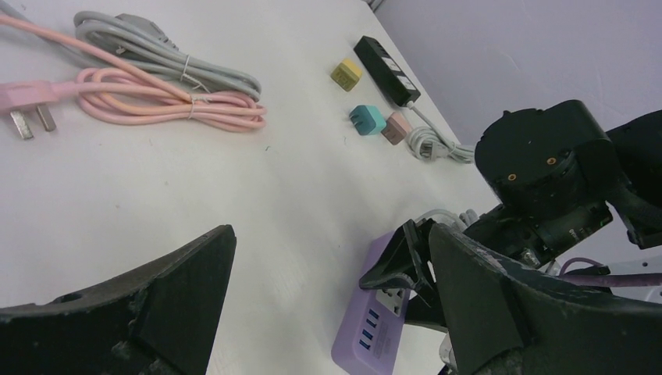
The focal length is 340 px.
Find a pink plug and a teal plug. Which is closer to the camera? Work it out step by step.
Pink plug: pixel (23, 95), depth ≈ 22.8 cm
Teal plug: pixel (368, 121), depth ≈ 50.1 cm
Depths: 22.8 < 50.1
Answer: pink plug
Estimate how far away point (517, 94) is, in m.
0.727
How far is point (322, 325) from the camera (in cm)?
31.3
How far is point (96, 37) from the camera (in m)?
0.292
